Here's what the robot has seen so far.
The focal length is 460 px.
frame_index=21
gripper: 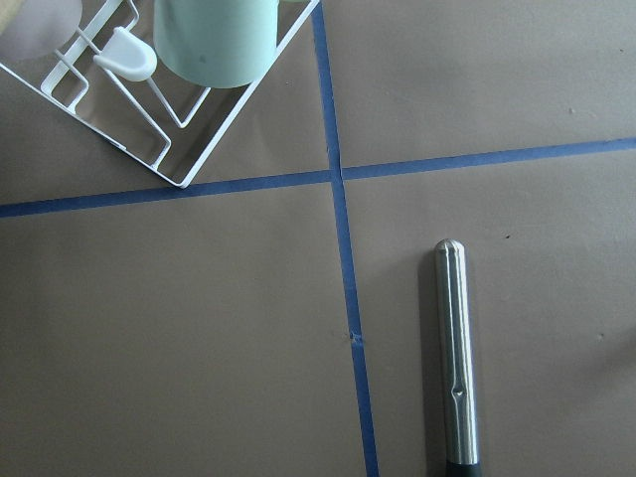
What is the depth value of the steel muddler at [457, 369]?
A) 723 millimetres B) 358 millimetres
B
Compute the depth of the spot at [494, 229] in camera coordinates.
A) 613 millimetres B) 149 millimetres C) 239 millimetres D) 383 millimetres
D
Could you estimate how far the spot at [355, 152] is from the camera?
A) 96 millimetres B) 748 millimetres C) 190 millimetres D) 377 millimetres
D
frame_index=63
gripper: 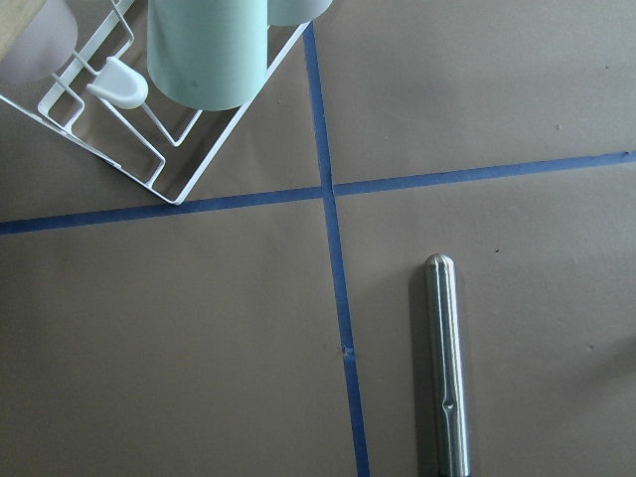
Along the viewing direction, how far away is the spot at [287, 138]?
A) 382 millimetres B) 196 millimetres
A
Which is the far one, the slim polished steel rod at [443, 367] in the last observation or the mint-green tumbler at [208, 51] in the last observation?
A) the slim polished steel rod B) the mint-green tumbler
A
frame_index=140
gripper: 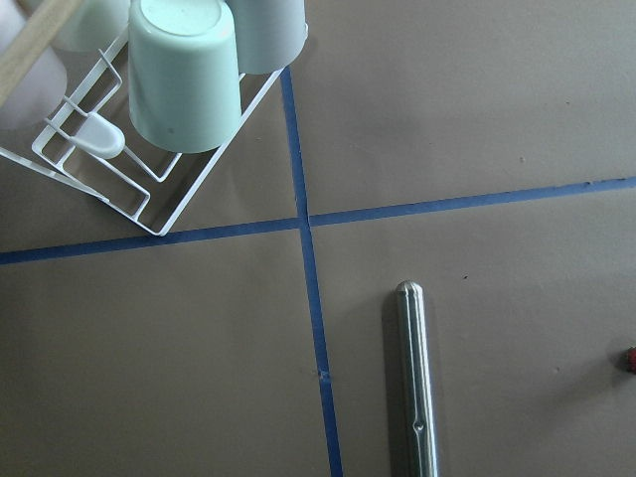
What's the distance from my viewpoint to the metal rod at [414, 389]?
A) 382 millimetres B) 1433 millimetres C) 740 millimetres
A
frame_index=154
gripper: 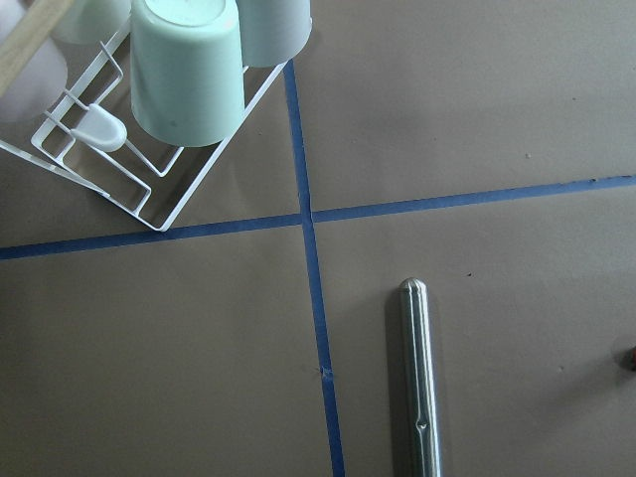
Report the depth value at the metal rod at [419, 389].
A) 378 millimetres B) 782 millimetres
A
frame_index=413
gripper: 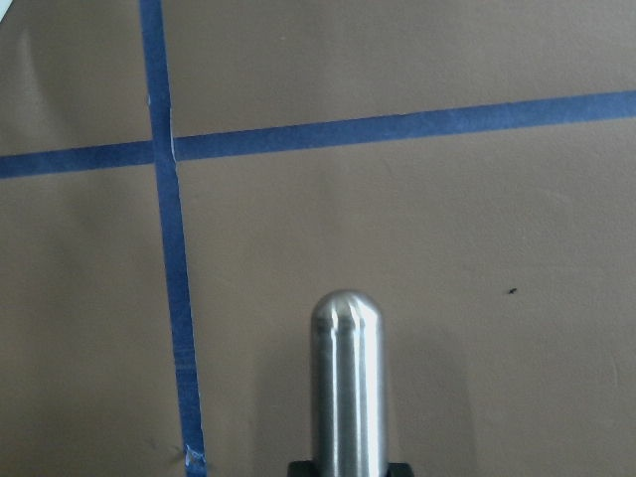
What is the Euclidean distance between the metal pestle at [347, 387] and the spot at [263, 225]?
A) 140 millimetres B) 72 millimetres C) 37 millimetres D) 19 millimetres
B
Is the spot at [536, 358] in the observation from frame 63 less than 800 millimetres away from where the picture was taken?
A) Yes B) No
A
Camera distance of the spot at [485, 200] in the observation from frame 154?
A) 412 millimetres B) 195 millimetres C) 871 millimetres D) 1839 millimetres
A
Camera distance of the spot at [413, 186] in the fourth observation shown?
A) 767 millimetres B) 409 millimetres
B
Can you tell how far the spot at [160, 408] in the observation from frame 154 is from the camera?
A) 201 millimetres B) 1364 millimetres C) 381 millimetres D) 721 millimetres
C
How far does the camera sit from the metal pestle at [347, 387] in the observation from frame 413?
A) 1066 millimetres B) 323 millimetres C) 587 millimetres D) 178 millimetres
D
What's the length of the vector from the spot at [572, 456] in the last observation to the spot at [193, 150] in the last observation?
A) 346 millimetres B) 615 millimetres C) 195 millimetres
C
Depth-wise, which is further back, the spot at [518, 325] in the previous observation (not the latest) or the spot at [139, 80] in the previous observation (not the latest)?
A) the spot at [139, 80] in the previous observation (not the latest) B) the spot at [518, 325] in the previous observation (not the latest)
B
